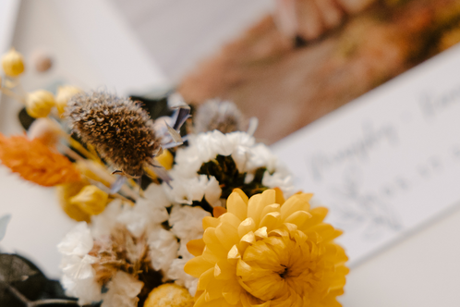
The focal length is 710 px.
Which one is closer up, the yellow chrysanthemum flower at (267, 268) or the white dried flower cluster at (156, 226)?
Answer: The yellow chrysanthemum flower.
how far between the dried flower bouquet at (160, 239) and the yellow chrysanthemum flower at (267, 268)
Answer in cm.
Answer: 3.3 cm.
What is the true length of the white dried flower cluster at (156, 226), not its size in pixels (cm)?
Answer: 5.6 cm.
